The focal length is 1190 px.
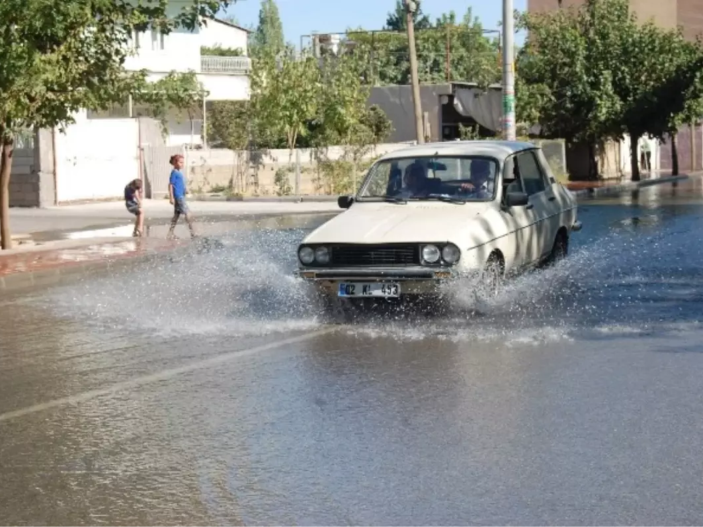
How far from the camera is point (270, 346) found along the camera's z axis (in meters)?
10.2

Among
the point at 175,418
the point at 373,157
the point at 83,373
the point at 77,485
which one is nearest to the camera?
the point at 77,485

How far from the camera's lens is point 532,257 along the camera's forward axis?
524 inches

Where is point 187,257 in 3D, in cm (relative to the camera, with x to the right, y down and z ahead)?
(-262, -10, 1903)

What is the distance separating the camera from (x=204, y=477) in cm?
624

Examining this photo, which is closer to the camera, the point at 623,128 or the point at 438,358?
the point at 438,358

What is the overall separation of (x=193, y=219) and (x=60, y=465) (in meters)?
21.7

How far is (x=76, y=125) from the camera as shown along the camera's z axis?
32.3m

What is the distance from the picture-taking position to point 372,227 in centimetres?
1159

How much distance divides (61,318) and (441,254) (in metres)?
4.36

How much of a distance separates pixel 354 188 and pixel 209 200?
14.6 feet

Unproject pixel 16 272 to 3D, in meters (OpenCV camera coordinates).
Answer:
(-4.79, 0.12, 17.05)

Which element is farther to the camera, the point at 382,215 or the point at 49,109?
the point at 49,109

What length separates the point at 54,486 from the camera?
6.15m

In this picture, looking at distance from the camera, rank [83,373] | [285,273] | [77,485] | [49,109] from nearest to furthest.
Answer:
1. [77,485]
2. [83,373]
3. [285,273]
4. [49,109]

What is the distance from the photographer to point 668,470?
20.2 feet

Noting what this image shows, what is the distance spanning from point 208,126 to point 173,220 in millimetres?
37076

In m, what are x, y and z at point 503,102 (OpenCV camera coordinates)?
(3.39, -3.58, 26.53)

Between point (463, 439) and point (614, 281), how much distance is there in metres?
7.48

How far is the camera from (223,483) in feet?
20.1

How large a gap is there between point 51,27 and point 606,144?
3700 cm

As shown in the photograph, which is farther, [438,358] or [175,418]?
[438,358]

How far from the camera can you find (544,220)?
541 inches
